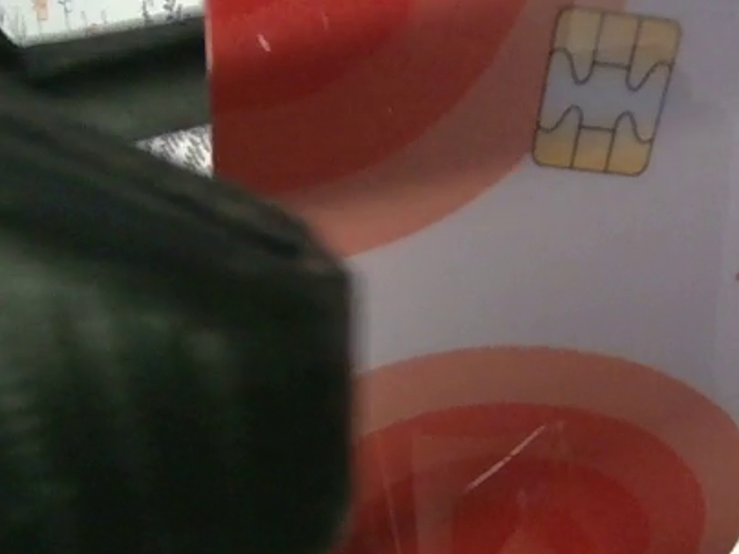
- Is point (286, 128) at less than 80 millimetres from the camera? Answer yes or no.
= Yes.
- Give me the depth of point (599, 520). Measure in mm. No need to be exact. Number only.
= 74
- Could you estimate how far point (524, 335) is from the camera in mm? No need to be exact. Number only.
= 63
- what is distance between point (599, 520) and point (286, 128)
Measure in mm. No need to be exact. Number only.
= 48
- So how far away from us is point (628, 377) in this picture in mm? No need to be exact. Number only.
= 65
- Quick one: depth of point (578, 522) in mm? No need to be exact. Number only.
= 74
